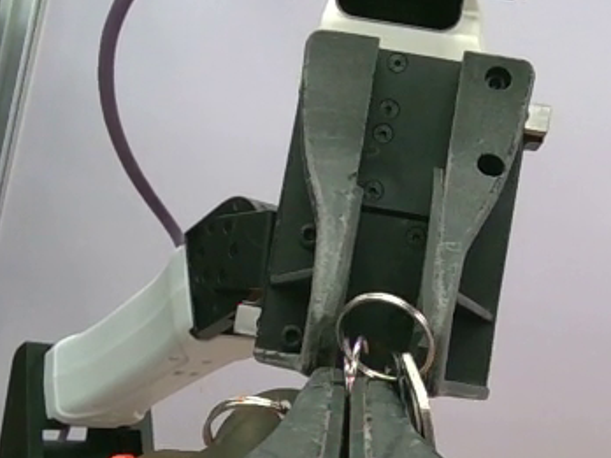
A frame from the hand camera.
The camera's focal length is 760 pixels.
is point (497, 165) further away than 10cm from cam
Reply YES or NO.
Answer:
YES
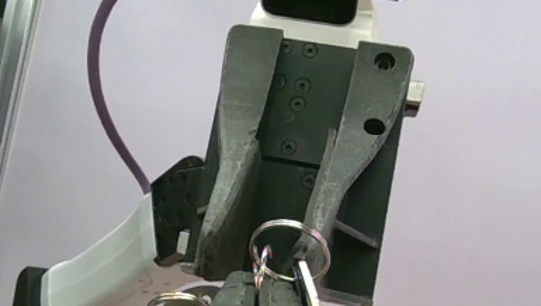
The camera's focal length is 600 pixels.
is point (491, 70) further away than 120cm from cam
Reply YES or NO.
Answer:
NO
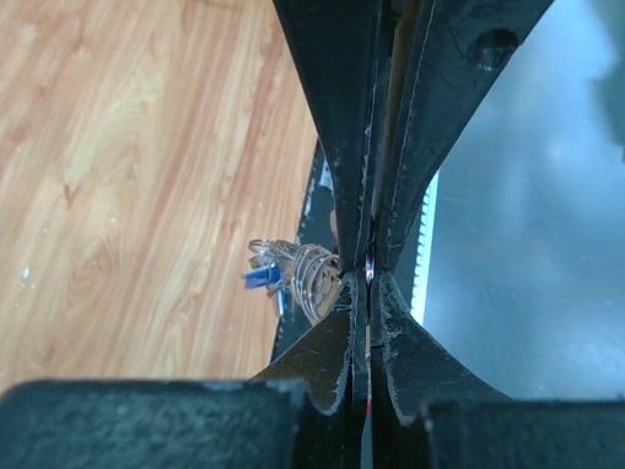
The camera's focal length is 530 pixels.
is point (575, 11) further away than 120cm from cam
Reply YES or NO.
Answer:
NO
